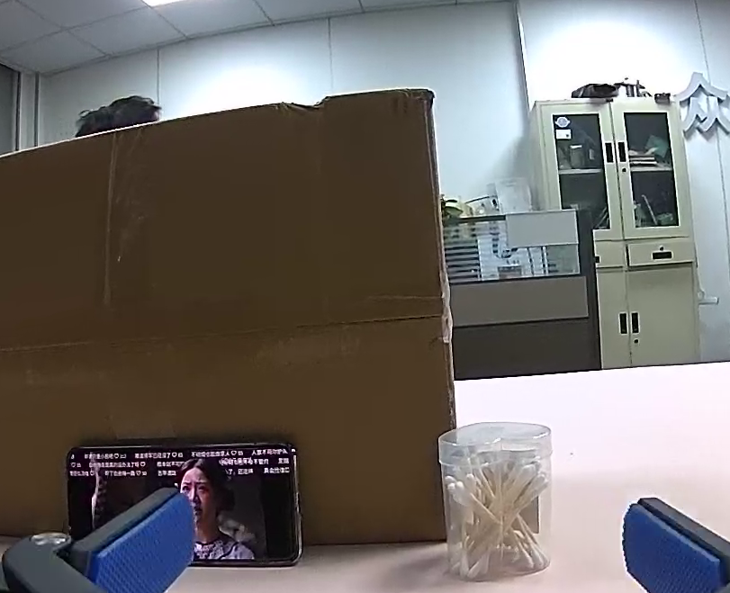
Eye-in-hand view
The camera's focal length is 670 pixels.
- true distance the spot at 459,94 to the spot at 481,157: 0.42 metres
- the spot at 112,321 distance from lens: 0.42 metres
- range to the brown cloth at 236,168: not in view
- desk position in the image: 725,440
